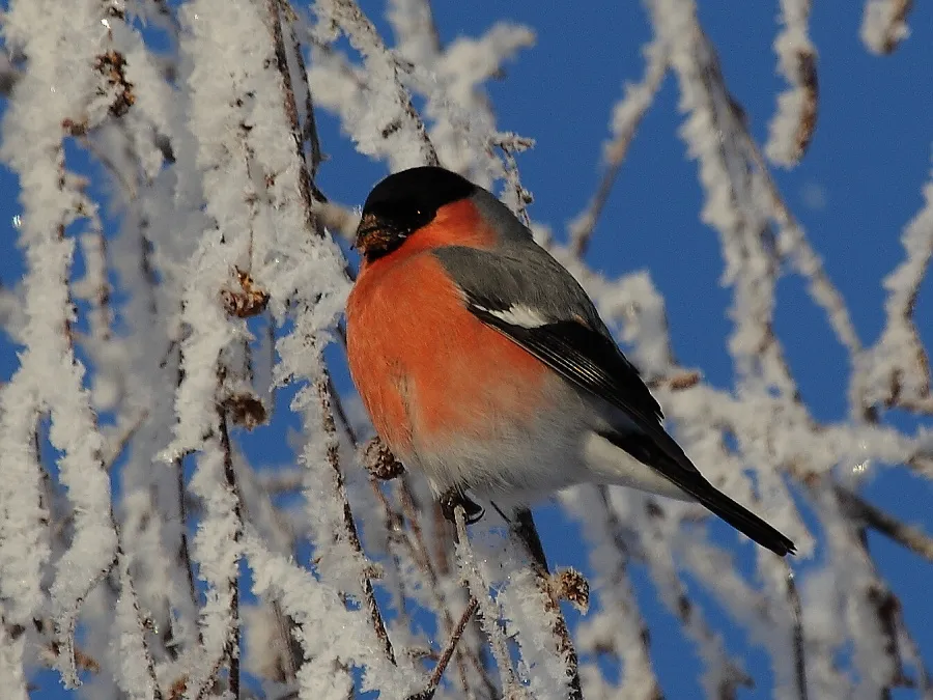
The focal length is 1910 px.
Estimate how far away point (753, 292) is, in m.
0.512
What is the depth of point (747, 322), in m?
0.515
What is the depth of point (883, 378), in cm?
50.5
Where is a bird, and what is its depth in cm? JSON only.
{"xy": [499, 359], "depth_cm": 56.8}
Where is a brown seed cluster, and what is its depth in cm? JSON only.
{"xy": [116, 80], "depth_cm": 45.7}
